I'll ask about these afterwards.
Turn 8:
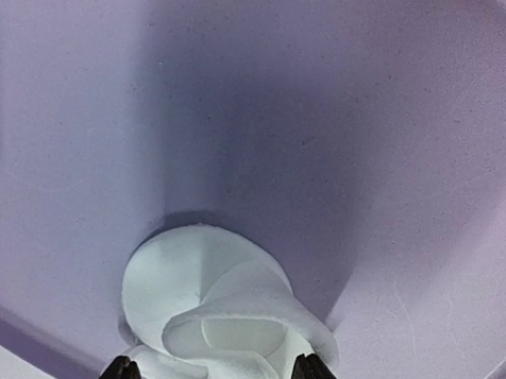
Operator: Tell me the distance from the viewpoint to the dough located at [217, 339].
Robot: 0.103 meters
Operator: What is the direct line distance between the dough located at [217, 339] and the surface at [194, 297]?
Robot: 0.022 meters
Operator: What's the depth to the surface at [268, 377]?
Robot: 0.103 meters
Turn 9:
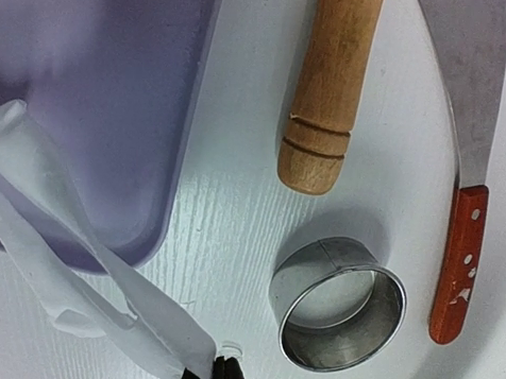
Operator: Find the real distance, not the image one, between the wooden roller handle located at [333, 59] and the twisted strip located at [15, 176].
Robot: 0.136 meters
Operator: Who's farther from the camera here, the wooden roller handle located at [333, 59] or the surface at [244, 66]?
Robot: The surface at [244, 66]
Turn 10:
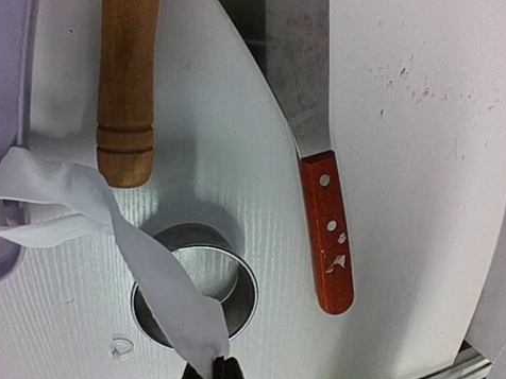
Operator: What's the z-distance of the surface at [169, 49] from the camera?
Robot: 0.182 meters
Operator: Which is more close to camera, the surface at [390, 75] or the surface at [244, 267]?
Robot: The surface at [244, 267]
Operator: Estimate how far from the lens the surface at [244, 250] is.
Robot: 0.229 meters
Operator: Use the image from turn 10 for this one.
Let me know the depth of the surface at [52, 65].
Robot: 0.166 meters
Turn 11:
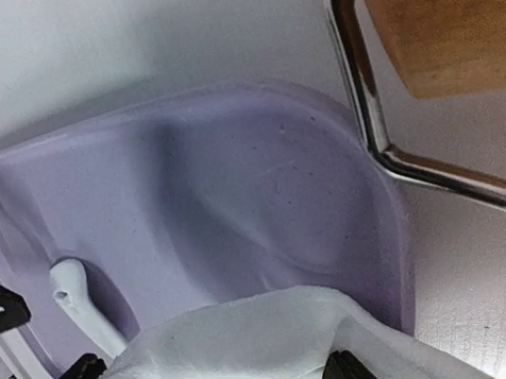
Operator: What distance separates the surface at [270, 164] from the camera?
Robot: 0.088 meters
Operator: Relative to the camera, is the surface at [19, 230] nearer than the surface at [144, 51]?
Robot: Nope
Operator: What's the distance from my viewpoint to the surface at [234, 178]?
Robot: 0.095 meters
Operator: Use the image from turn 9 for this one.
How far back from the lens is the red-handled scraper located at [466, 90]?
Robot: 0.177 meters
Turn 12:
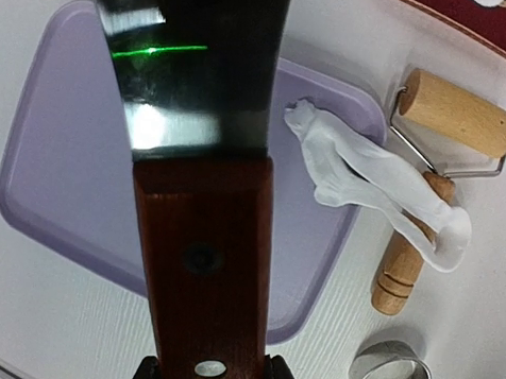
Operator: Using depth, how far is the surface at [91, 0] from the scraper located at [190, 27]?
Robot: 0.306 meters
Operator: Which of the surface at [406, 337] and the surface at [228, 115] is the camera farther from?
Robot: The surface at [406, 337]
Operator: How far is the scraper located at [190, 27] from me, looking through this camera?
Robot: 0.049 meters
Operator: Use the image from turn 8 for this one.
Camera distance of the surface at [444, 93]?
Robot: 0.087 meters
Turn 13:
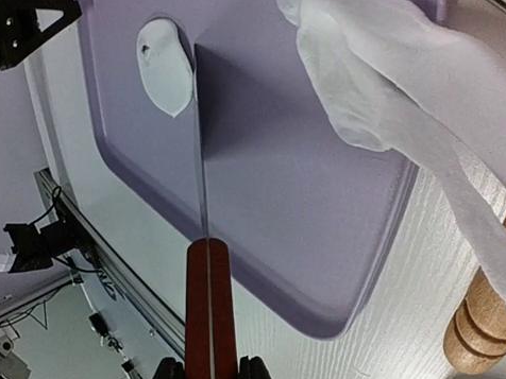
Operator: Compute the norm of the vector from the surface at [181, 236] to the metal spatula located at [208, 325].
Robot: 0.232 meters
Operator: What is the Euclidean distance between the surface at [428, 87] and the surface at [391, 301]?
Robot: 0.112 meters
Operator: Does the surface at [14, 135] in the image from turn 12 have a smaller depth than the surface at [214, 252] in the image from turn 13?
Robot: Nope
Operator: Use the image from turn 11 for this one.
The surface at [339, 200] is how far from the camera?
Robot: 0.083 meters
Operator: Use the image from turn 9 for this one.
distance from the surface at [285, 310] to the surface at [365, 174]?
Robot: 0.080 meters
